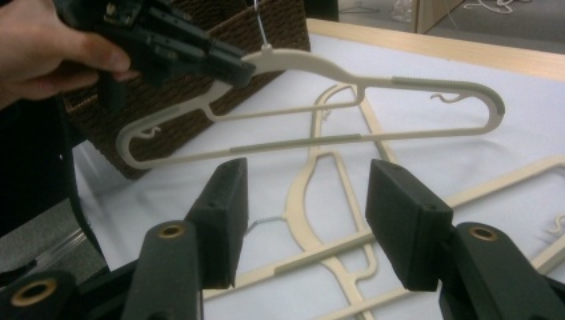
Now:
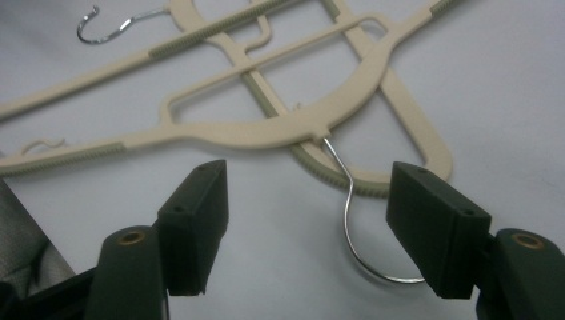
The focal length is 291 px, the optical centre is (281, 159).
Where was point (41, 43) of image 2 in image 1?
hidden
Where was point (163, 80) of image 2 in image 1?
[285, 299]
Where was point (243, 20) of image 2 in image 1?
[351, 247]
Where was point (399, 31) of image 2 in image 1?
hidden
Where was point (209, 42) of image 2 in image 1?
[323, 264]
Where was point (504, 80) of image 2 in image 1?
out of view
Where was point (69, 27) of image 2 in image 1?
hidden
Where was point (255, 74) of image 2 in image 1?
[367, 314]
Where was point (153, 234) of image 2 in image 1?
on the gripper
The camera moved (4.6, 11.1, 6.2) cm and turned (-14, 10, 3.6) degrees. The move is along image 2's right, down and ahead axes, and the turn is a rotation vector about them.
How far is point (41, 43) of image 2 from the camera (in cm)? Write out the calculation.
Match in image 1: hidden, so can't triangulate
Depth ≈ 24.4 cm
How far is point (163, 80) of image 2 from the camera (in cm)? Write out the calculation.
Match in image 1: (285, 299)
Lens distortion: small
With the camera's turn undone = (285, 299) rotated by (14, -10, -3.6) degrees = (241, 221)
Shift in y = 221 - 80 = 141 px
Pixels from centre = 221 - 159 = 62 px
Depth = (focal length * move down - pixels from centre * move ahead) / shift = (291 * 11.1 - 62 * 6.2) / 141 = (3230.1 - 384.4) / 141 = 2845.7 / 141 = 20.2 cm
